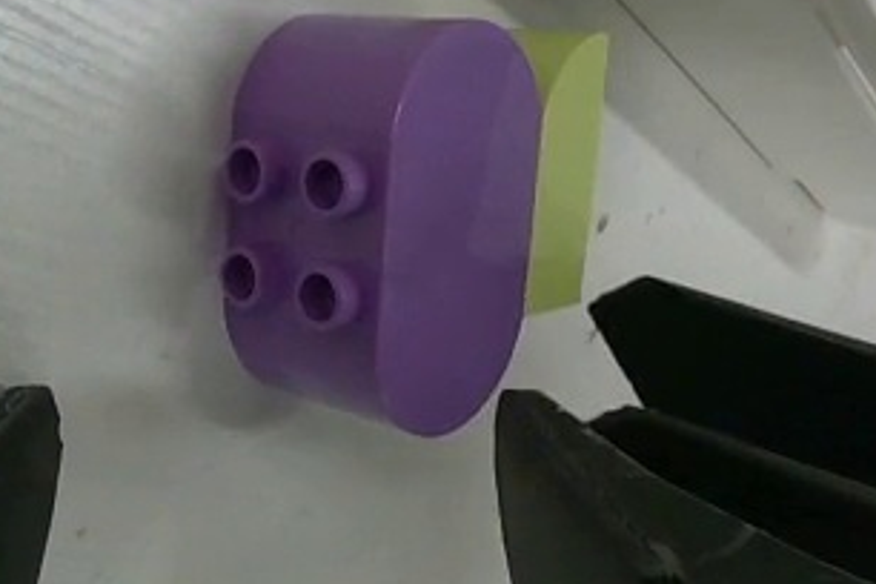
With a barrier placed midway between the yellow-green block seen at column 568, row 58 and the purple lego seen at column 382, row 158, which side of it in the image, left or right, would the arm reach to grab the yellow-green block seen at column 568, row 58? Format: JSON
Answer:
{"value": "right"}
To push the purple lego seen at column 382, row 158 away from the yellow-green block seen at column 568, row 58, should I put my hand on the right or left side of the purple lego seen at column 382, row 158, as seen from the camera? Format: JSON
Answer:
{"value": "right"}
